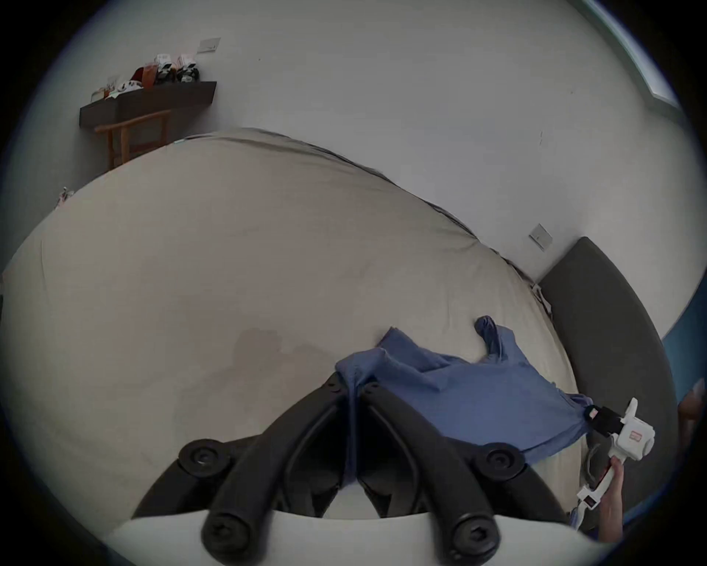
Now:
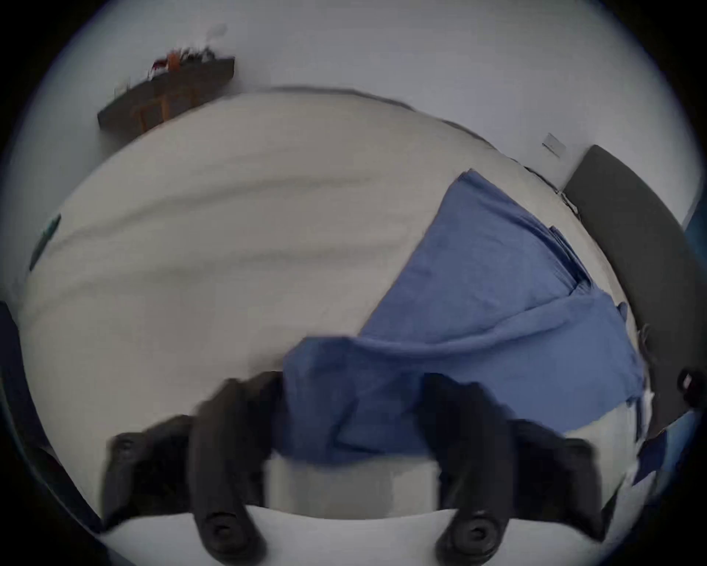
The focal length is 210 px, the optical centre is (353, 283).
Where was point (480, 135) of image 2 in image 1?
[463, 221]
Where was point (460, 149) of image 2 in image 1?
[431, 284]
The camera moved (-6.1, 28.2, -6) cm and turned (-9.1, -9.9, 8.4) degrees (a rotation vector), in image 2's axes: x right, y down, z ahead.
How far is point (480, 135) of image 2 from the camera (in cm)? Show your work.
In image 1: (463, 221)
Lens distortion: too large to triangulate
Estimated depth ≈ 84.0 cm
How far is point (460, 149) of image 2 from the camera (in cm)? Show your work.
In image 1: (431, 284)
Lens distortion: too large to triangulate
Estimated depth ≈ 46.4 cm
